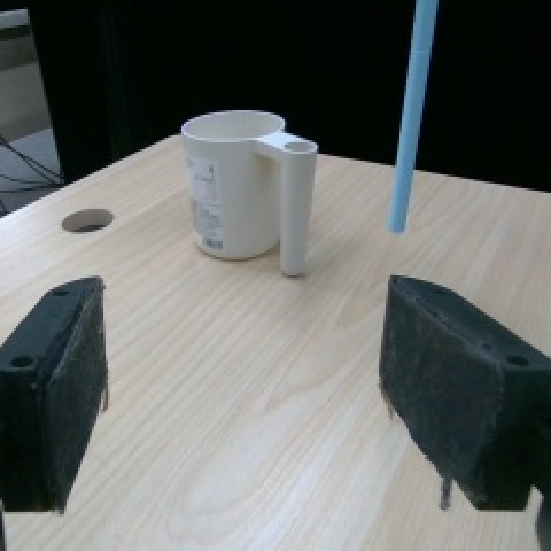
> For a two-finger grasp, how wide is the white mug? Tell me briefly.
Around 8.7 centimeters across.
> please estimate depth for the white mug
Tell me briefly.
33.8 centimeters or so.
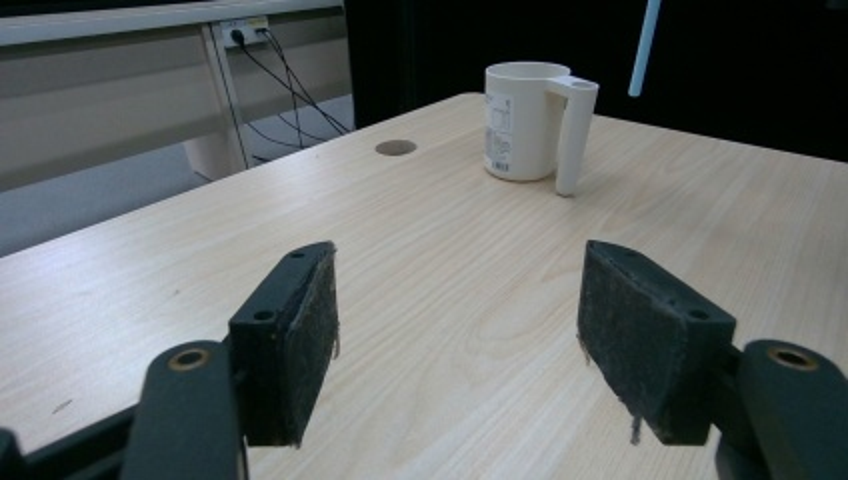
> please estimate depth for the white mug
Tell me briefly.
36.8 centimeters or so.
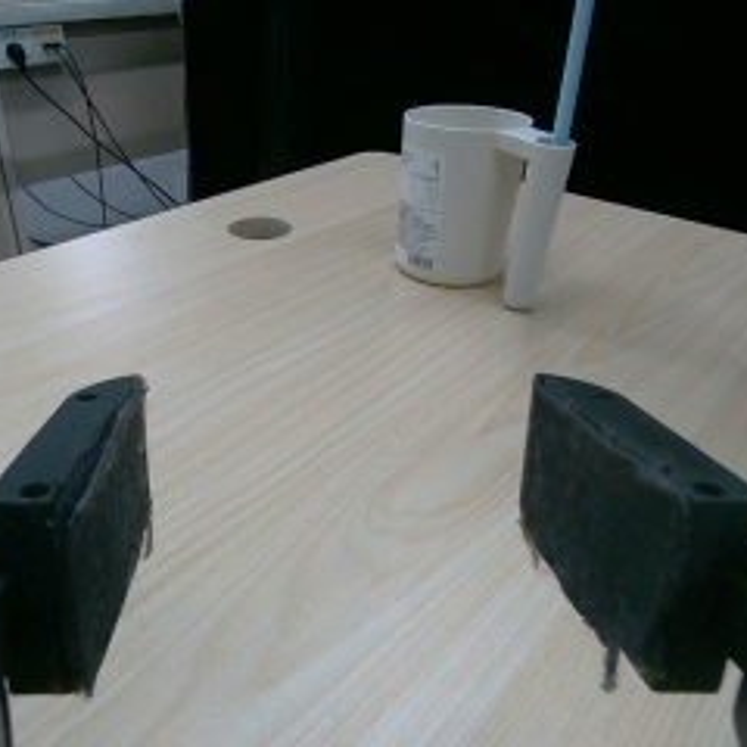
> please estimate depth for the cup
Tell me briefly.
37.9 centimeters or so.
